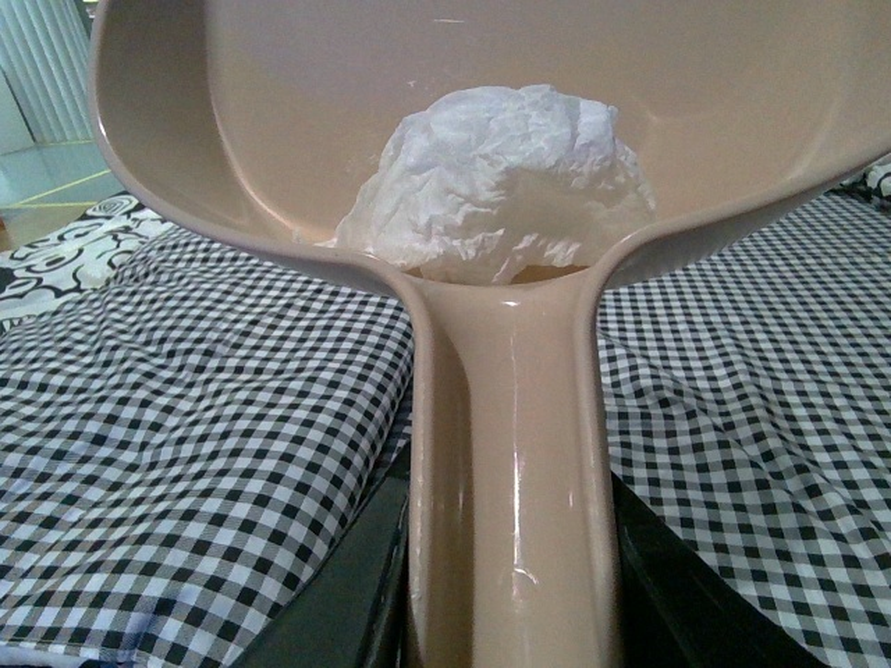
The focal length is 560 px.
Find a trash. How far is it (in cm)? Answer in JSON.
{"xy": [496, 174], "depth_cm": 11.4}
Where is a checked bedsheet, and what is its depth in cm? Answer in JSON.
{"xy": [167, 461], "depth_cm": 44.1}
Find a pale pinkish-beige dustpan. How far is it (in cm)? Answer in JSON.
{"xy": [279, 112], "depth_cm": 19.2}
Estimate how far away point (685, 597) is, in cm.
6.8
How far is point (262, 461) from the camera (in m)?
0.413
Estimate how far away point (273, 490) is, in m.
0.394
